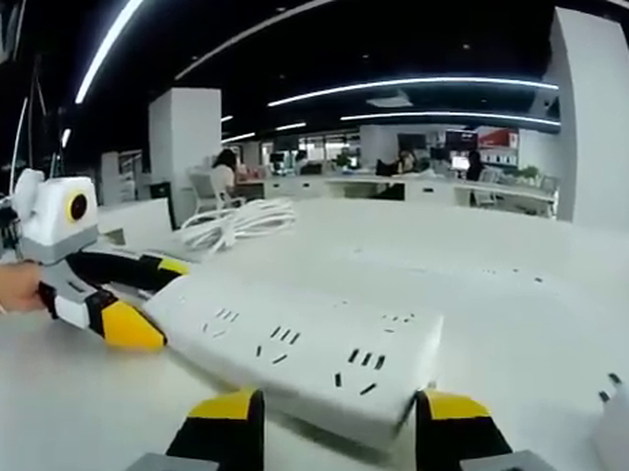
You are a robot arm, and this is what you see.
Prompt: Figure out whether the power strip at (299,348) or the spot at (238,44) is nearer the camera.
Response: The power strip at (299,348)

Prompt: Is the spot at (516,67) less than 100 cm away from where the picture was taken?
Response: No

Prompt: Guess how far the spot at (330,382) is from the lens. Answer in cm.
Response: About 11.4 cm

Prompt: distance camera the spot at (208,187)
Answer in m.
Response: About 3.007 m

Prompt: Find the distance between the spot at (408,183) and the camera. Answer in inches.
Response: About 86.0 in

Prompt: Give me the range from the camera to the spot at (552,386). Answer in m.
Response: About 0.105 m

